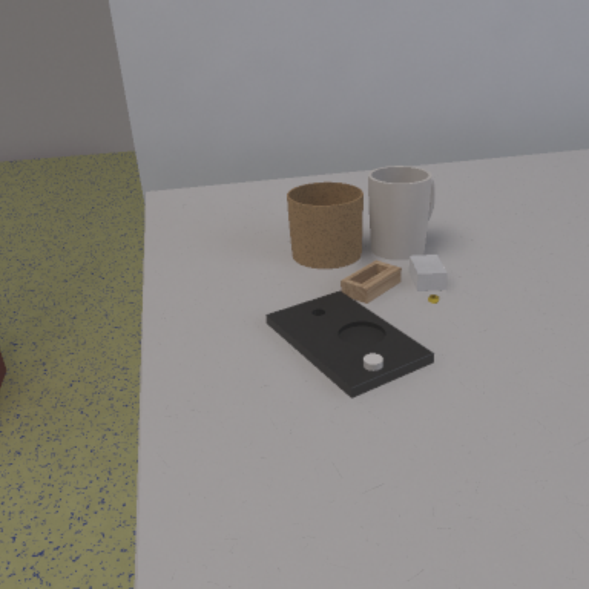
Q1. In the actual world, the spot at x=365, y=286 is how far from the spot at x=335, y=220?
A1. approximately 9.2 centimeters

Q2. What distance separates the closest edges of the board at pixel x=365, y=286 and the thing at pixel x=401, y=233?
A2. approximately 4.0 centimeters

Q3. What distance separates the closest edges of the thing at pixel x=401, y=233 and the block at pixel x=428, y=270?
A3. approximately 3.2 centimeters

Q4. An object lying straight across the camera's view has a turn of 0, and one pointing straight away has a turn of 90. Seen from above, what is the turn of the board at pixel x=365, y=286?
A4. approximately 47 degrees

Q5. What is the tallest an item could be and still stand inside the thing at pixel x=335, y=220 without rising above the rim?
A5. approximately 6.8 centimeters

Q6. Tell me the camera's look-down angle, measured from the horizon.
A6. approximately 27 degrees

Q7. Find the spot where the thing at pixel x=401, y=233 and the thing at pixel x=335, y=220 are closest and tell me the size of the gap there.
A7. approximately 0.7 centimeters

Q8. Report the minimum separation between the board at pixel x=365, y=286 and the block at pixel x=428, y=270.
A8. approximately 1.2 centimeters

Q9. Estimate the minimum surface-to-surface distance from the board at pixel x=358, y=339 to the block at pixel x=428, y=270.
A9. approximately 7.3 centimeters

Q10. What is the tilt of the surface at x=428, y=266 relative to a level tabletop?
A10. approximately 1 degree

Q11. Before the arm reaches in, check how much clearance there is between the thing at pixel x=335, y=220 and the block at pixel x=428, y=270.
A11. approximately 6.4 centimeters

